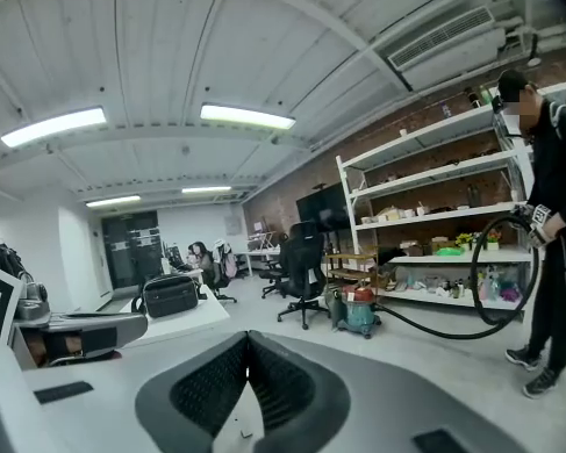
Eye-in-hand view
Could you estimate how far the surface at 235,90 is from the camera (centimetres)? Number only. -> 179.2
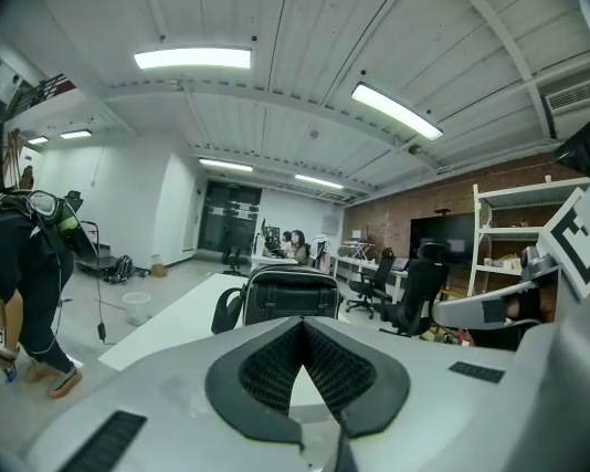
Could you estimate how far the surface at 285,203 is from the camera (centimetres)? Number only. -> 479.7
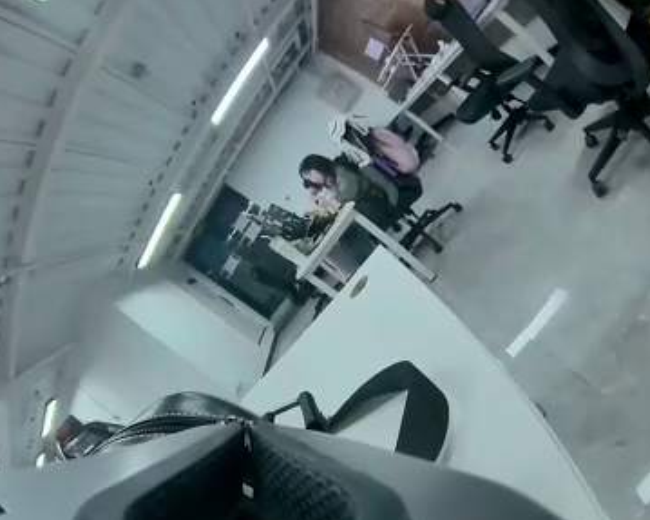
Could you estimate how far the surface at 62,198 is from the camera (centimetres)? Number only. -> 170.9
